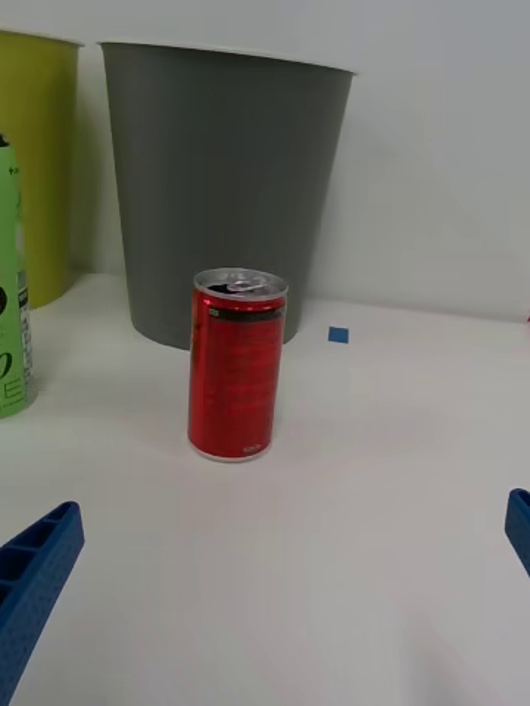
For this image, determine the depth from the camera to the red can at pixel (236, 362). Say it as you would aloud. thirty-one centimetres
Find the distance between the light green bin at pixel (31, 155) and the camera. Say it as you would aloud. forty-eight centimetres
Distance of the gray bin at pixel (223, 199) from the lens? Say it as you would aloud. forty-two centimetres
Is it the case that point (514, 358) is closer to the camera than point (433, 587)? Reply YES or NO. NO
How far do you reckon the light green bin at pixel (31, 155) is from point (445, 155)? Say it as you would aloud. thirty-nine centimetres
